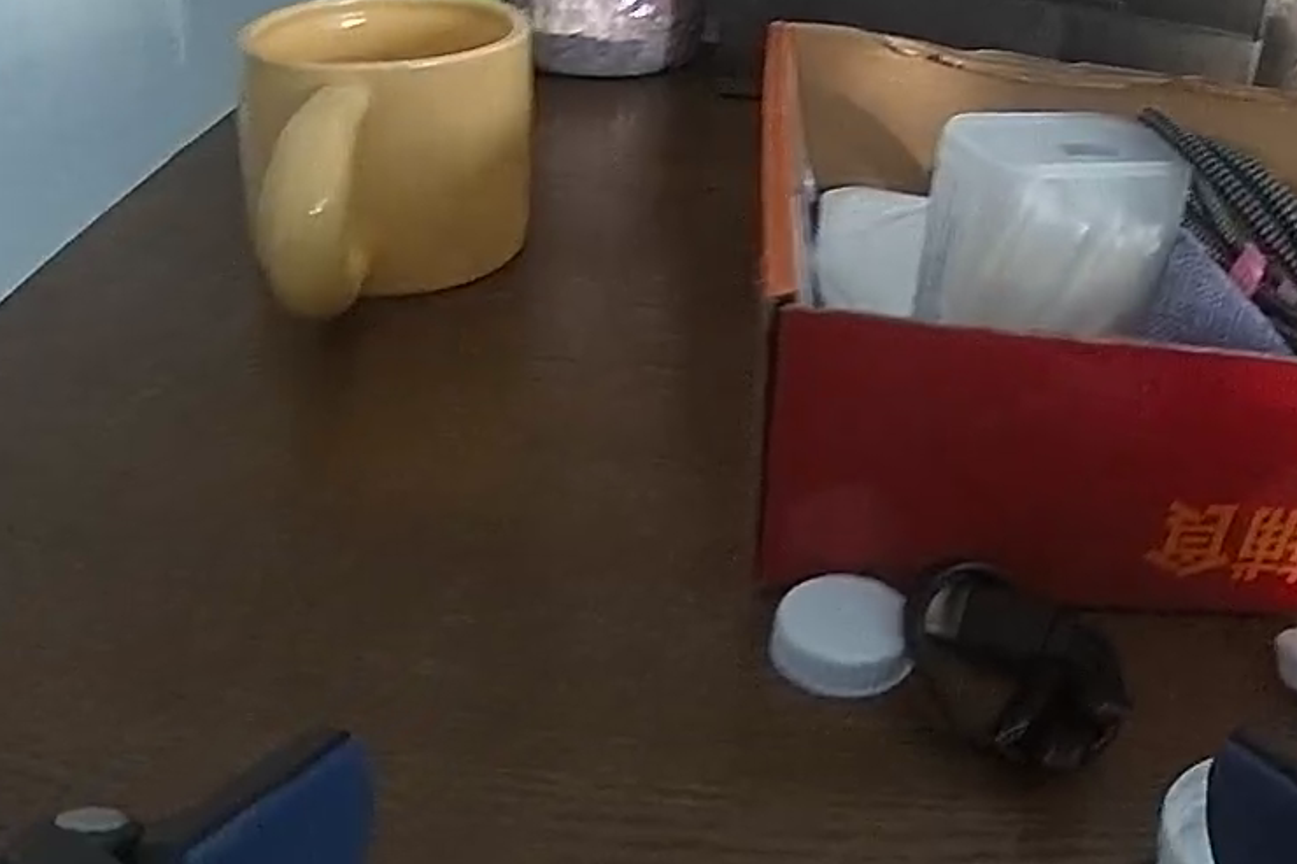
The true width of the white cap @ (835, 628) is 2.7cm.
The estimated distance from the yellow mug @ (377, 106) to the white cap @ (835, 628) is 20.7cm.
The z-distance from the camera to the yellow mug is 35.9cm.
